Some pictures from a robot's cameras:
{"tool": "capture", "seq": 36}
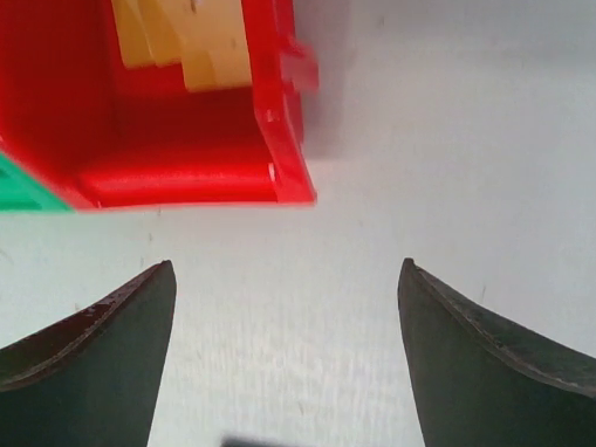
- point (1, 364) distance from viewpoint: 7.7 cm
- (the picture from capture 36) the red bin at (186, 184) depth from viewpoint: 22.1 cm
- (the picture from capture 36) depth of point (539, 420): 6.7 cm
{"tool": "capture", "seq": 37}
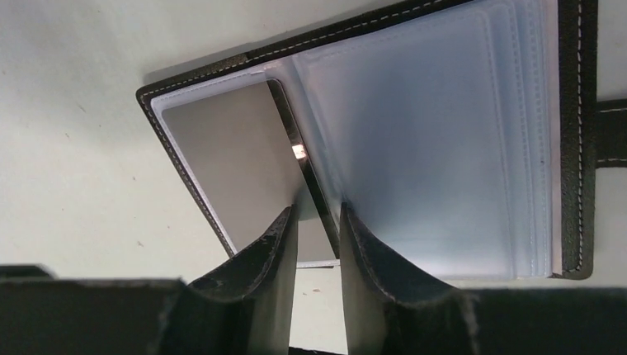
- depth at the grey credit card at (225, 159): 15.1 cm
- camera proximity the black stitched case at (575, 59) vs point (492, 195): the black stitched case at (575, 59)
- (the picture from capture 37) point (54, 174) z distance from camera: 21.8 cm
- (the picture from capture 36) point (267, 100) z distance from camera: 17.4 cm
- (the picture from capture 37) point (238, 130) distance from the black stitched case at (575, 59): 11.2 cm
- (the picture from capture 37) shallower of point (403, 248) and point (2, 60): point (403, 248)
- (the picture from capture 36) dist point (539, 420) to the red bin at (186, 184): 17.9 cm
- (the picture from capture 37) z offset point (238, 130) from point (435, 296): 7.8 cm
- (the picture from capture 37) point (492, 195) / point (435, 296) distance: 7.3 cm
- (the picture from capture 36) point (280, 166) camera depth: 20.1 cm
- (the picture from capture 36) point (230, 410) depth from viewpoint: 29.4 cm
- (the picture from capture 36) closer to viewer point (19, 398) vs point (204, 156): point (19, 398)
